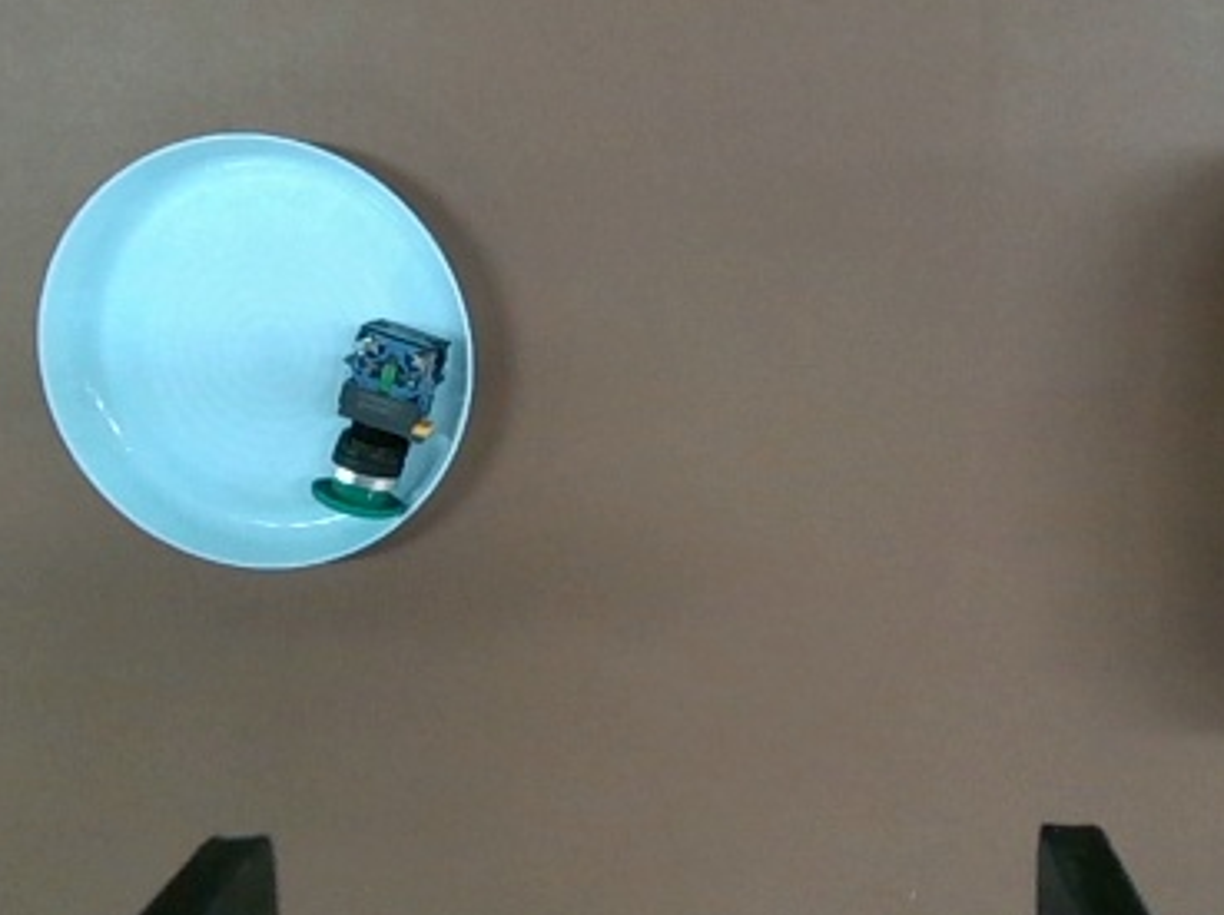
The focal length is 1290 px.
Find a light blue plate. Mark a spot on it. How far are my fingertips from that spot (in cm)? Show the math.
Where the fingertips would meet: pixel (666, 855), depth ≈ 16.4 cm
Light blue plate: pixel (217, 280), depth ≈ 54.9 cm
Ahead = object depth - fingertip depth = 54.9 - 16.4 = 38.5 cm
Right of the fingertips ≈ -21.6 cm
Down from the fingertips ≈ -10.0 cm
Straight-line distance = √(ahead² + right² + down²) = √(38.5² + (-21.6)² + (-10.0)²) = 45.3 cm
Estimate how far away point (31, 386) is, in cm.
56.3
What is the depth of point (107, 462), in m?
0.558
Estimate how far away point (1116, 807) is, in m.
0.578
